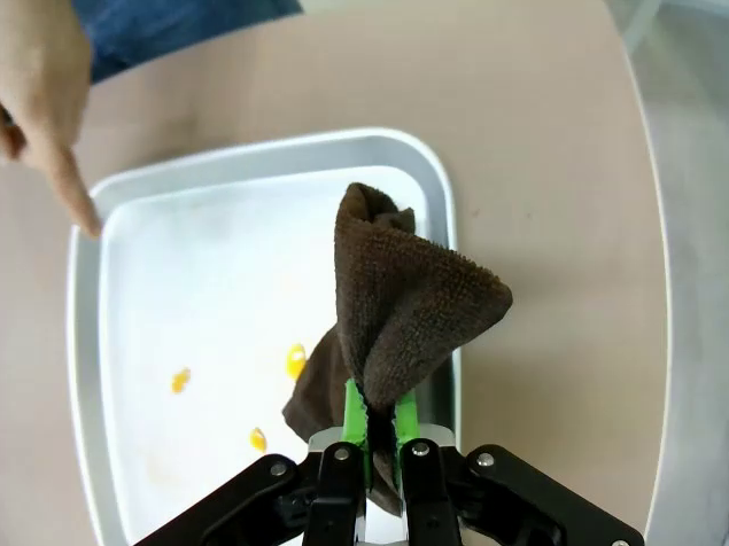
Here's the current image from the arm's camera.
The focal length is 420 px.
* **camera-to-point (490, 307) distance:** 4.7 inches
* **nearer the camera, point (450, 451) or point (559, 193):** Point (450, 451)
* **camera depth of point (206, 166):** 11.0 inches
